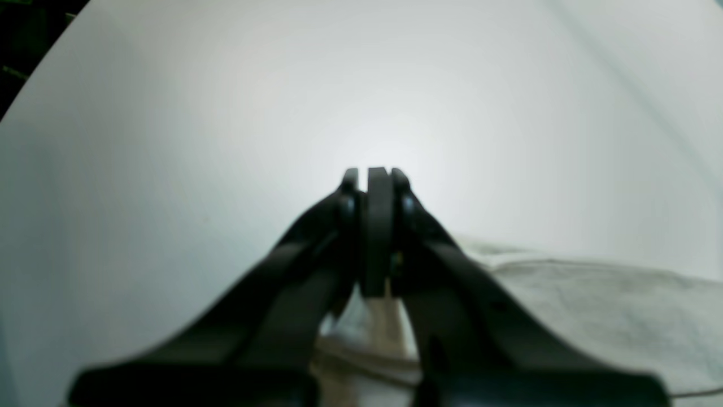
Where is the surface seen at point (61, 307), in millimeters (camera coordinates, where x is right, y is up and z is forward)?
(-155, -51, 153)

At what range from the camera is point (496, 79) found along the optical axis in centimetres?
22.0

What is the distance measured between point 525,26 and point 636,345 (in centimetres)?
23.2

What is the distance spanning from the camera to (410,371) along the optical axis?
0.154m

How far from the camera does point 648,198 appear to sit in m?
0.201

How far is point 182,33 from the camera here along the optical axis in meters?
0.210

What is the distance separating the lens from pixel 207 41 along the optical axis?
0.210 m

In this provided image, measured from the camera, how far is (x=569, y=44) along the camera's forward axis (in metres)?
0.238

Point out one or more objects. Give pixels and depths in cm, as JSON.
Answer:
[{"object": "t-shirt", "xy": [593, 316], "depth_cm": 17.3}]

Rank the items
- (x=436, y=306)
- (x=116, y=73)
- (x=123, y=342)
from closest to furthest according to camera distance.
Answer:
(x=436, y=306) < (x=123, y=342) < (x=116, y=73)

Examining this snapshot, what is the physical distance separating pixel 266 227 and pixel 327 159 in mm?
54

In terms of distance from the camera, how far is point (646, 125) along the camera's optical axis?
0.720 feet

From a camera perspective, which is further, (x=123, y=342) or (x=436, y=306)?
(x=123, y=342)

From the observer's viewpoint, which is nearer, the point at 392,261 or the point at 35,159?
the point at 392,261

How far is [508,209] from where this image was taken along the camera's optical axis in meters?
0.190

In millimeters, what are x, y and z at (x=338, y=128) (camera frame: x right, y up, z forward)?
(-19, 51, 197)

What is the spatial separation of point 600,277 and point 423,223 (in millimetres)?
156

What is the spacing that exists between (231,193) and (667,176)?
11.31 inches
